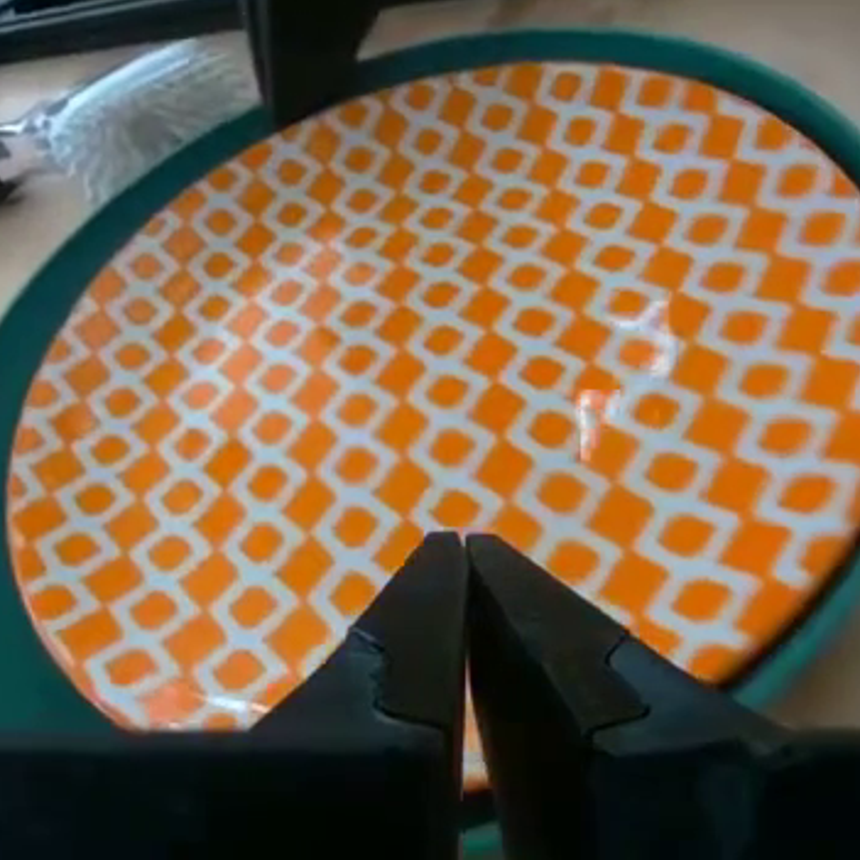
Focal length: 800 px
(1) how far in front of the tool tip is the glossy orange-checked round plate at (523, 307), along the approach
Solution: Approx. 10.9 centimetres.
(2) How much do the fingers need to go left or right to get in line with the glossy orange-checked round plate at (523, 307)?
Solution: Around 2.4 centimetres to the right.
